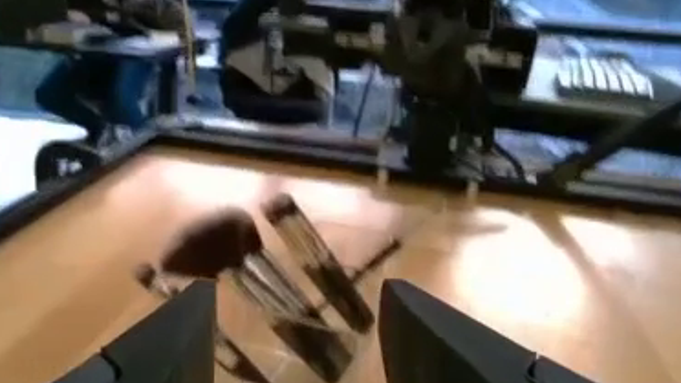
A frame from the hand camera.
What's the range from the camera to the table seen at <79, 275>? 449mm.
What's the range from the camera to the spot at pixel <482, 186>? 766mm.
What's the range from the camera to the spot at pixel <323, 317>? 337mm.
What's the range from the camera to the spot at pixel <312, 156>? 796mm.
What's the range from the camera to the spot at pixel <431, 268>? 545mm.
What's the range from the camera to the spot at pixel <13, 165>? 3315mm.
